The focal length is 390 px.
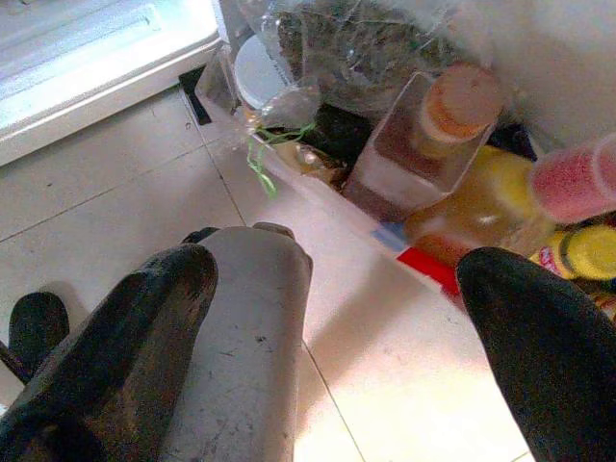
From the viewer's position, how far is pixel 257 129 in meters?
0.330

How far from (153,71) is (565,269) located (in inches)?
19.68

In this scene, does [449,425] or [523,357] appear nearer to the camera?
[523,357]

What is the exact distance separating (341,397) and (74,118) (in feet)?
1.759

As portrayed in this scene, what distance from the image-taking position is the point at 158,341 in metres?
0.068

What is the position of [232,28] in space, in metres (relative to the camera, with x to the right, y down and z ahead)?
(-0.068, -0.177, 0.349)

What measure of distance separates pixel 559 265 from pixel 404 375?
1.192 ft

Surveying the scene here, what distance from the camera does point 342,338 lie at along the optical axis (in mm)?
579

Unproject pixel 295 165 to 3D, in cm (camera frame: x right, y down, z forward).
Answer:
(-1.1, -5.0, 31.9)

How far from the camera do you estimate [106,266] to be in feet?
1.905

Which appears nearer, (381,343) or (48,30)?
(48,30)

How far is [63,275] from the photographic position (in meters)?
0.575

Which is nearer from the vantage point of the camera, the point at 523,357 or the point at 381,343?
the point at 523,357

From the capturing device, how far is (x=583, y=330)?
62mm

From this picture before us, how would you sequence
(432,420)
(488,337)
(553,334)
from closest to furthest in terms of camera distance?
(553,334) < (488,337) < (432,420)

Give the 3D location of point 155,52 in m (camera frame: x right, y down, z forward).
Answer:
(-0.187, -0.212, 0.477)

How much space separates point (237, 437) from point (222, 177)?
53.2 centimetres

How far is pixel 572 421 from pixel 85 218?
0.643 meters

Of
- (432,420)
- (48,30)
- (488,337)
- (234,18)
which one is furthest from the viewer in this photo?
(432,420)

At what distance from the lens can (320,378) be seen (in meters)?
0.569

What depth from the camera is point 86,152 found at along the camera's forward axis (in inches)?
22.63

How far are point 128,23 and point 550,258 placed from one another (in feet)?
1.644

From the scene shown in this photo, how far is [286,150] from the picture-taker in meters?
0.312
